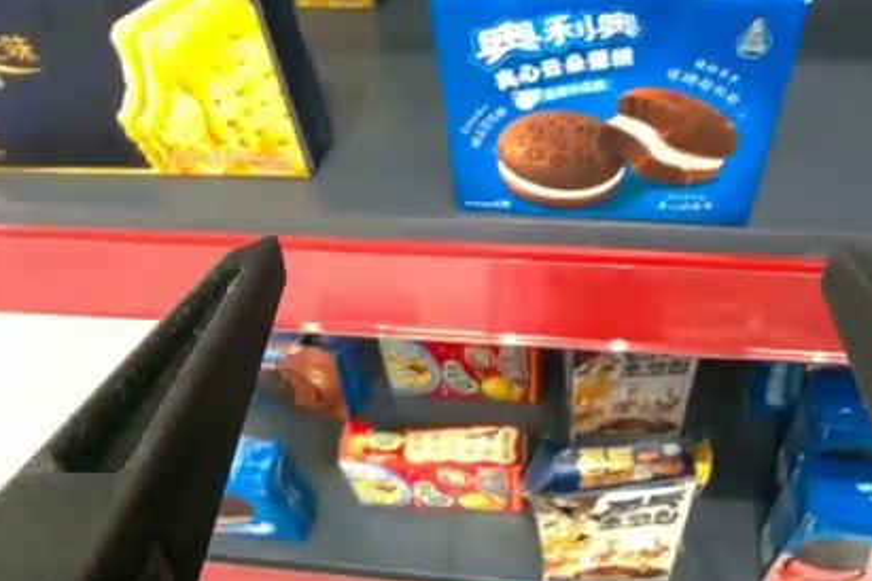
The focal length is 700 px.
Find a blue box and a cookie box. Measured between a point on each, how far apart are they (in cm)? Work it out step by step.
Blue box: pixel (618, 18), depth ~ 20.6 cm
Cookie box: pixel (448, 467), depth ~ 57.4 cm
Gap in the image plane ~ 23.3 cm
Depth gap = 57.4 - 20.6 = 36.8 cm
Distance = sqrt(gap in the image plane**2 + depth gap**2) = sqrt(23.3**2 + 36.8**2) = 43.6 cm
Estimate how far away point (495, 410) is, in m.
0.675
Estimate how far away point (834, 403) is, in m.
0.534
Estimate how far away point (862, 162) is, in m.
0.280
